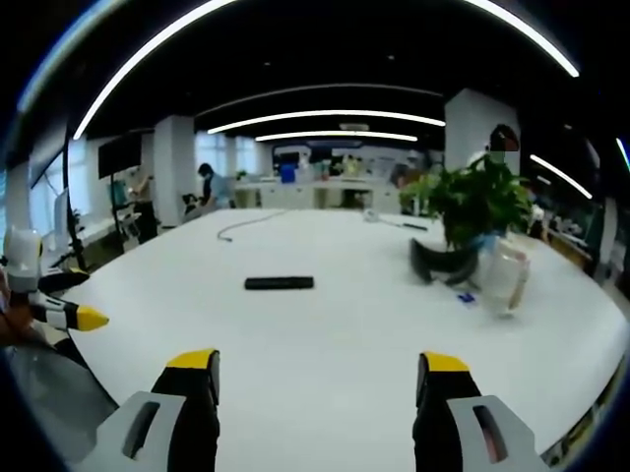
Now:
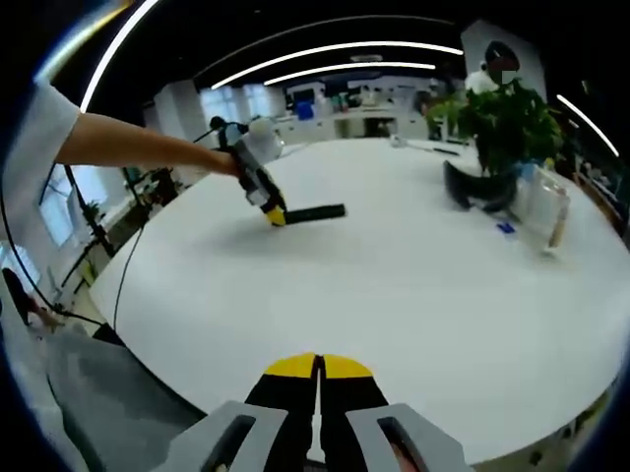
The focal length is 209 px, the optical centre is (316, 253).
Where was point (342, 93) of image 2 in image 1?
[325, 161]
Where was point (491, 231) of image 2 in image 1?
[451, 302]
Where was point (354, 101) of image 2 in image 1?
[336, 170]
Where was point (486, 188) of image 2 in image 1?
[448, 262]
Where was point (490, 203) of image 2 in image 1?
[452, 276]
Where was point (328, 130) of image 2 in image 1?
[306, 197]
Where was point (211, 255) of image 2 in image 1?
[180, 304]
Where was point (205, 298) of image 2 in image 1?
[171, 344]
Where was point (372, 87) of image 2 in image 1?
[355, 156]
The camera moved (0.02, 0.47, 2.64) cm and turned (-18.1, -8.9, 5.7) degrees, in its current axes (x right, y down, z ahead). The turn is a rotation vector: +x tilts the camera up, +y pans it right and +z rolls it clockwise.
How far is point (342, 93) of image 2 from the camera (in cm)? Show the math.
In image 1: (325, 161)
Lens distortion: too large to triangulate
Estimated depth ≈ 302.6 cm
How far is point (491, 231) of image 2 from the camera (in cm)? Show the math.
In image 1: (451, 302)
Lens distortion: too large to triangulate
Estimated depth ≈ 28.9 cm
